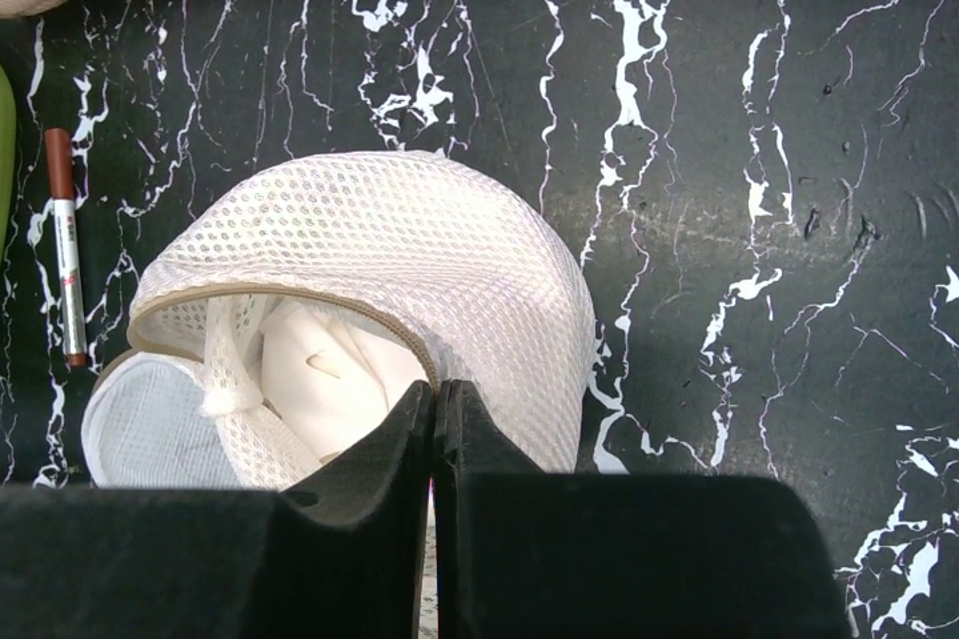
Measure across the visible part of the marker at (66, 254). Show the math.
Physical span ≈ 14.3 cm
Endpoints: (56, 128), (75, 367)
Span in the image = sqrt((75 - 56)^2 + (367 - 128)^2) = 240 px
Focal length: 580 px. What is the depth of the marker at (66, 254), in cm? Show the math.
Depth = focal length * physical span / span in the image = 580 * 14.3 / 240 = 34.6 cm
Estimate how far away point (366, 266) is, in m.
0.198
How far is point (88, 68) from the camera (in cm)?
34.1
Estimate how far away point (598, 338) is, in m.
0.273
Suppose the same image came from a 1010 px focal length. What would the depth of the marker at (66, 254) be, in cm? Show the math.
Depth = focal length * physical span / span in the image = 1010 * 14.3 / 240 = 60.2 cm
